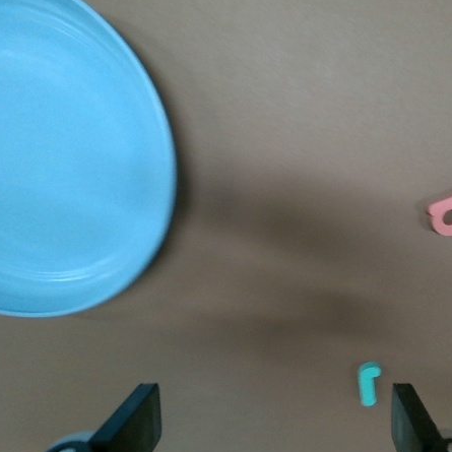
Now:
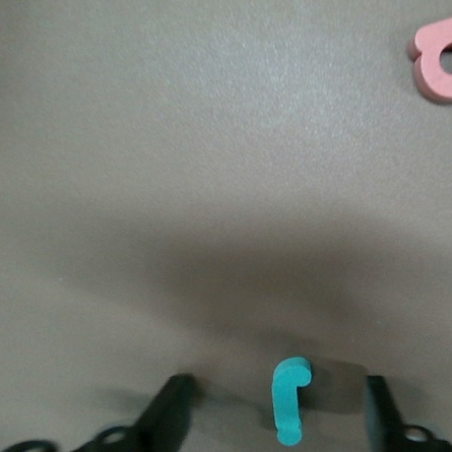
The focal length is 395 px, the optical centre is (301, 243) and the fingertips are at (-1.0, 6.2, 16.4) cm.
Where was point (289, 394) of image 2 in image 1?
[368, 381]
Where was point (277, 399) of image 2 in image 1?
[361, 383]
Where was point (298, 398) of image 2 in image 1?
[373, 382]
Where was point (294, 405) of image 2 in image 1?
[370, 386]
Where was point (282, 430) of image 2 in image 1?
[364, 398]
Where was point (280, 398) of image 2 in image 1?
[363, 383]
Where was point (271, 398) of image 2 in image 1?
[359, 382]
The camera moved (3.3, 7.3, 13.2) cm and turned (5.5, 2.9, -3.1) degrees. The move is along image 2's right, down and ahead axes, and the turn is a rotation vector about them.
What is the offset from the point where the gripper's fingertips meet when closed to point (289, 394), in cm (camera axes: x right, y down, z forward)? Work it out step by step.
In image 1: (368, 381)
Lens distortion: small
Corrected for the turn = (368, 381) rotated by (-5.5, -2.9, 3.1) degrees = (341, 427)
Parallax in x = 341 - 289 = 52 px
Pixels from centre = 341 - 301 = 40 px
Depth = (focal length * move right - pixels from centre * move ahead) / parallax = (395 * 3.3 - 40 * 13.2) / 52 = (1303.5 - 528) / 52 = 775.5 / 52 = 14.9 cm
Right of the camera = (x - centre x) * depth / focal length = (289 - 301) * 14.9 / 395 = -0.5 cm
Down from the camera = (y - centre y) * depth / focal length = (394 - 243) * 14.9 / 395 = 5.7 cm
From the fingertips = (right, down, depth) - fingertips = (-0.5, 5.7, 14.9) - (-1.0, 6.2, 16.4) = (0.5, -0.5, -1.5) cm
Would closing now pinch that exact spot? yes
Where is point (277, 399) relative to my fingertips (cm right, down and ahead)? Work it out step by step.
In image 1: (361, 383)
Lens distortion: small
Corrected for the turn = (361, 383) rotated by (-5.5, -2.9, 3.1) degrees = (334, 429)
Parallax in x = 334 - 277 = 57 px
Pixels from centre = 334 - 301 = 33 px
Depth = (focal length * move right - pixels from centre * move ahead) / parallax = (395 * 3.3 - 33 * 13.2) / 57 = (1303.5 - 435.6) / 57 = 867.9 / 57 = 15.2 cm
Right of the camera = (x - centre x) * depth / focal length = (277 - 301) * 15.2 / 395 = -0.9 cm
Down from the camera = (y - centre y) * depth / focal length = (399 - 243) * 15.2 / 395 = 6.0 cm
From the fingertips = (right, down, depth) - fingertips = (-0.9, 6.0, 15.2) - (-1.0, 6.2, 16.4) = (0.1, -0.2, -1.2) cm
Would closing now pinch that exact spot? yes
